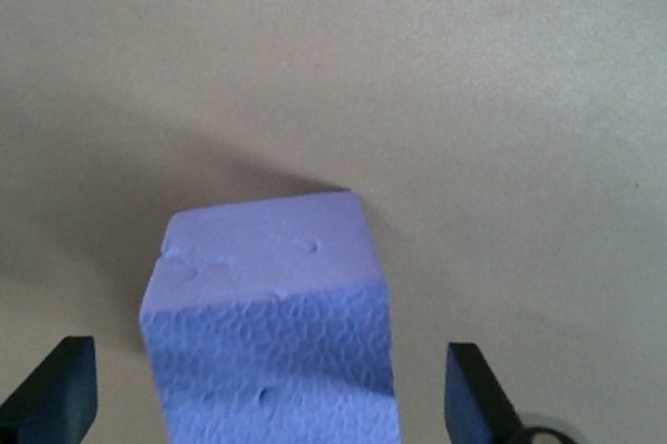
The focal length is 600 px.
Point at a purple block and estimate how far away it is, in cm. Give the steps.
Position in the image: (265, 315)
Edges: (152, 363), (388, 329)
Span in pixels = √((388 - 152)² + (363 - 329)²) = 238 px
Real span ≈ 5.5 cm
Depth = focal length · real span / span in pixels = 600 · 5.5 / 238 = 13.9 cm
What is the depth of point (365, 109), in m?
0.185
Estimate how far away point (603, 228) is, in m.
0.202
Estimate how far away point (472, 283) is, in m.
0.205
